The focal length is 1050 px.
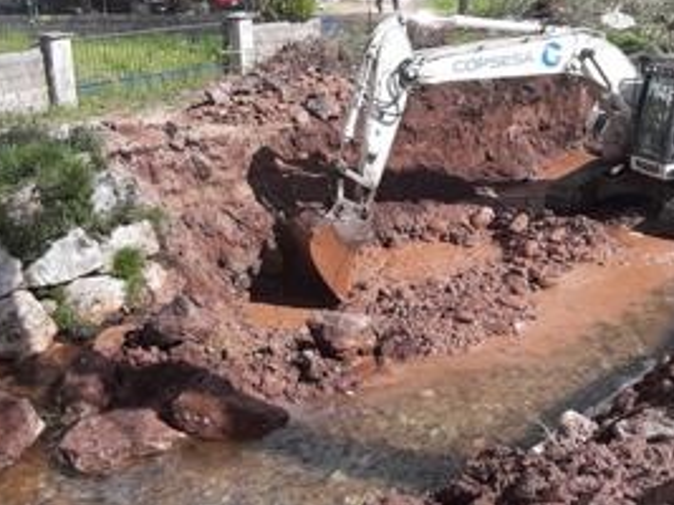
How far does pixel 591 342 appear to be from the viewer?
432 inches

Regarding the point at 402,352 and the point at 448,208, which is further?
the point at 448,208

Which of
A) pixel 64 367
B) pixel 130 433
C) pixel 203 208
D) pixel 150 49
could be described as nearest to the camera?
pixel 130 433

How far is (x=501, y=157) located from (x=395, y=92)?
5.60 m

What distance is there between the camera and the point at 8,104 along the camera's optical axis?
14892mm

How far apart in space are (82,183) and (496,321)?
15.7 feet

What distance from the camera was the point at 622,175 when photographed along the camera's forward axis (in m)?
14.9

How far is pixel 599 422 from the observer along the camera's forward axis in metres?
7.93

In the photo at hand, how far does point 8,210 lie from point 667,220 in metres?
8.29

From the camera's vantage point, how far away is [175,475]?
8692 millimetres

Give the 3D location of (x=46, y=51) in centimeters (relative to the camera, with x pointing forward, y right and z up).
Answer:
(1511, -404, 281)

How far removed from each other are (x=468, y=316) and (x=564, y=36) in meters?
4.21

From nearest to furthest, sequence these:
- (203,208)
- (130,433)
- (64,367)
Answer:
(130,433)
(64,367)
(203,208)

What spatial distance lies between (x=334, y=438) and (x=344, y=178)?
392 centimetres

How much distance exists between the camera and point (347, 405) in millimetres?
9741

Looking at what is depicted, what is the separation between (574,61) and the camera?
13419mm

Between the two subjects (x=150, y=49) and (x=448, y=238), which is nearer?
(x=448, y=238)

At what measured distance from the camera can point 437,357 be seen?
34.8 feet

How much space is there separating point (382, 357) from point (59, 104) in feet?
23.6

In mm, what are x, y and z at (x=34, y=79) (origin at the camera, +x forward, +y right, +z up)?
(15133, -4214, 2421)

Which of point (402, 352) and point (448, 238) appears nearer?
point (402, 352)

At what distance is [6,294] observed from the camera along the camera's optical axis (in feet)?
36.8

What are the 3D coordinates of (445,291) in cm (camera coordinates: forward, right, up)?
(1207, 125, -45)
